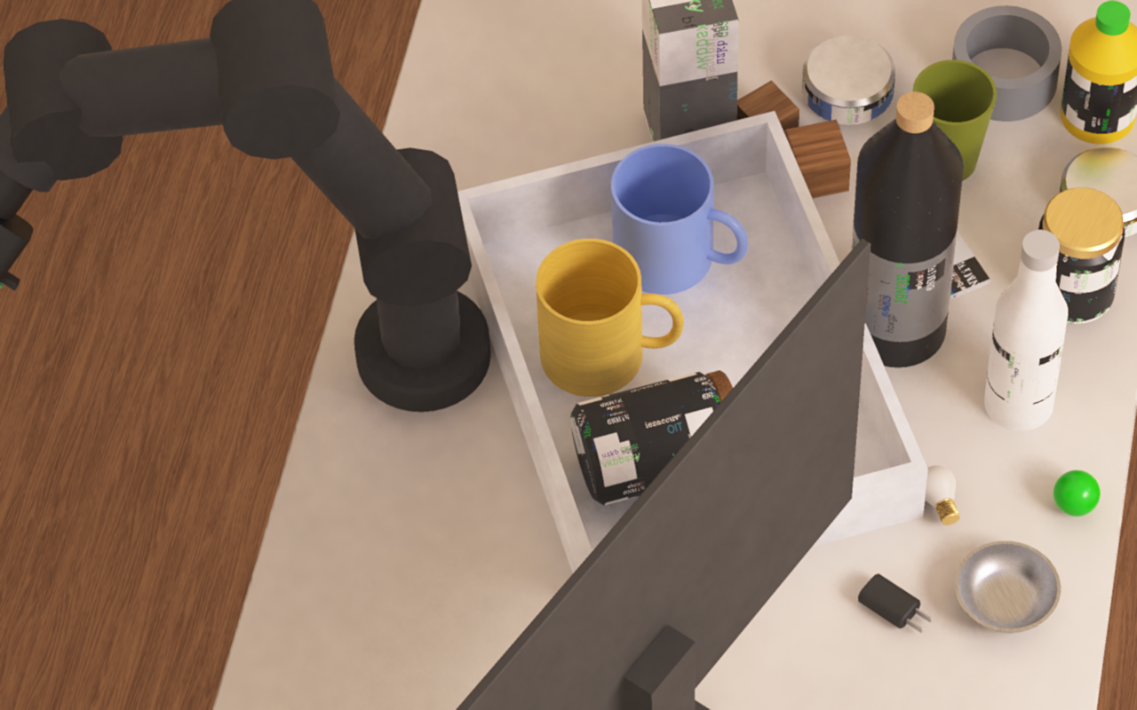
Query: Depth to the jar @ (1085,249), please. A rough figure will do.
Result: ~298 cm
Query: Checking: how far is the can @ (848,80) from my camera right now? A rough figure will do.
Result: ~319 cm
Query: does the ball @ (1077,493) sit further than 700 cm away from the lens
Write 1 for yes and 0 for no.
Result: 0
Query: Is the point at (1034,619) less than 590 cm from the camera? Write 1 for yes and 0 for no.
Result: 1
